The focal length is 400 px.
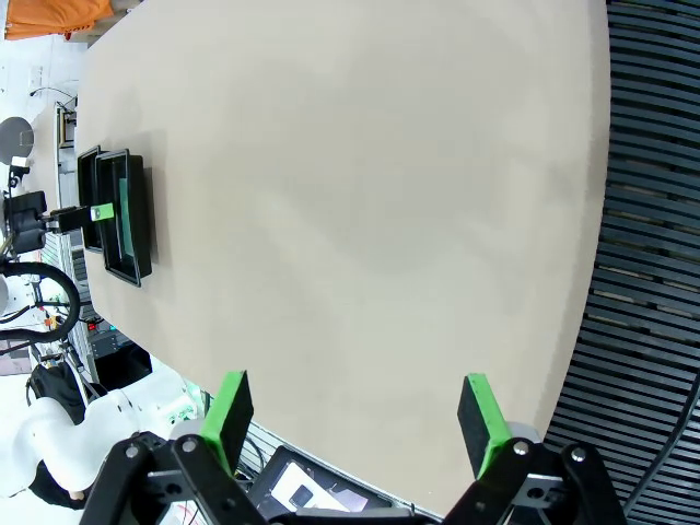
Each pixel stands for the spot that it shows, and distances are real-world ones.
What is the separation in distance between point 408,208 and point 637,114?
17.3cm

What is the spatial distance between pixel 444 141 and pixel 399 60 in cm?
7.1

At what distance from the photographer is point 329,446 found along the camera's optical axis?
1.298 ft

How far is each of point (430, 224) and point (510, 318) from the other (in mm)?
88

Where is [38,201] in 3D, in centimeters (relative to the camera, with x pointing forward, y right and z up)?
(44.5, -46.2, 10.7)

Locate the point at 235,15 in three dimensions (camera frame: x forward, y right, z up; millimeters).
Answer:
(340, -120, 274)

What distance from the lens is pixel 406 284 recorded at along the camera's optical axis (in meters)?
0.299

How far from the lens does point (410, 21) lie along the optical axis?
0.244 metres

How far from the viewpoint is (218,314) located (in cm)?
45.8

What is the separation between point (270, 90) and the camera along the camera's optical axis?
334 millimetres

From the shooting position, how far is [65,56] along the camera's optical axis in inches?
88.01

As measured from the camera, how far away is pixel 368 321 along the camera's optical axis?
328 millimetres

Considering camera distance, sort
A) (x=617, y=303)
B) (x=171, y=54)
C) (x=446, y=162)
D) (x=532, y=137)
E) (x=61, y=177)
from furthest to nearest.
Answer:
(x=61, y=177), (x=171, y=54), (x=446, y=162), (x=532, y=137), (x=617, y=303)

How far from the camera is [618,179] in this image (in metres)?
0.178

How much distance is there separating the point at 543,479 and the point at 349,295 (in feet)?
0.849

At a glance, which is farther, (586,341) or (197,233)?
(197,233)

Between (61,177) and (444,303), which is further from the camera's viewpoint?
(61,177)

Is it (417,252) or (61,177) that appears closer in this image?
(417,252)

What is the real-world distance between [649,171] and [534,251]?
0.307 ft

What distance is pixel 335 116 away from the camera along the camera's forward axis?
0.301 m

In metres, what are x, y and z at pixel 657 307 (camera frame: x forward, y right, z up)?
(0.180, 0.183, -0.020)

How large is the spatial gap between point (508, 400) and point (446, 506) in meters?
0.142

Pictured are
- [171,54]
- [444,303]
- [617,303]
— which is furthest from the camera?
[171,54]
